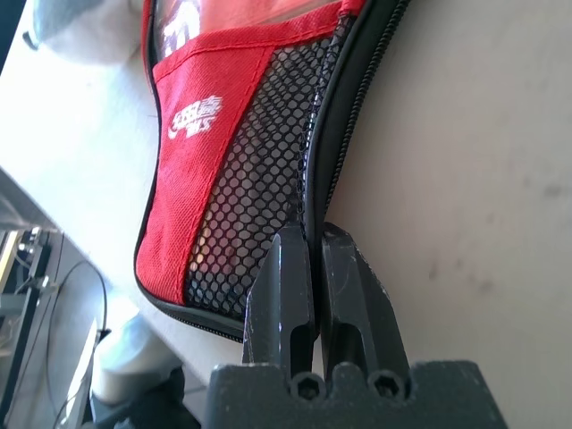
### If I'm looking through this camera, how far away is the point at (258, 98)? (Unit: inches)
5.4

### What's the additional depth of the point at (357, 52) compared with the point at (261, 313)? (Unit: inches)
1.4

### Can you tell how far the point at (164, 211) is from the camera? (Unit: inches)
5.8

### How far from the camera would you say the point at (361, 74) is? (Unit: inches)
4.7

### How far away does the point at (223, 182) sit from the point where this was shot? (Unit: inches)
5.1

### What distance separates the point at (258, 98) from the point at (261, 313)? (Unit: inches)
3.4

